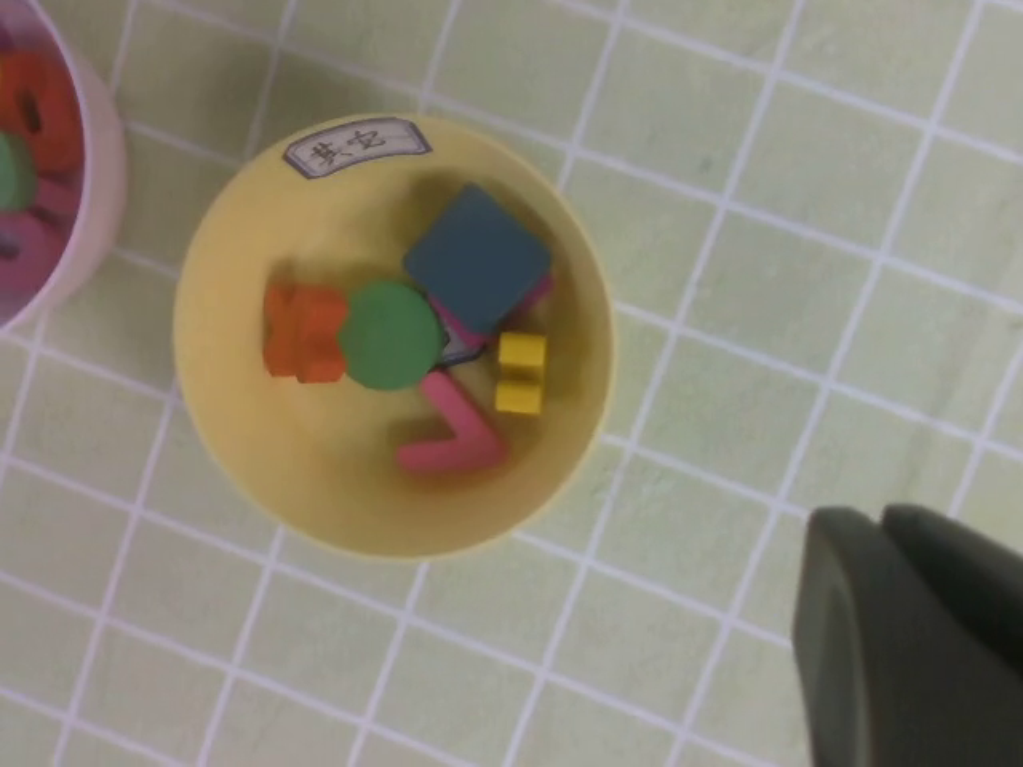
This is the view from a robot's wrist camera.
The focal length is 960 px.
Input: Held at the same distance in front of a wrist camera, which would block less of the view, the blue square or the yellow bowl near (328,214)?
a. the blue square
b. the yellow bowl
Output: a
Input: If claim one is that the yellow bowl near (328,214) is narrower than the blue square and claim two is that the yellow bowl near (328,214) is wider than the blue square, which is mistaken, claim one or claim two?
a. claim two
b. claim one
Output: b
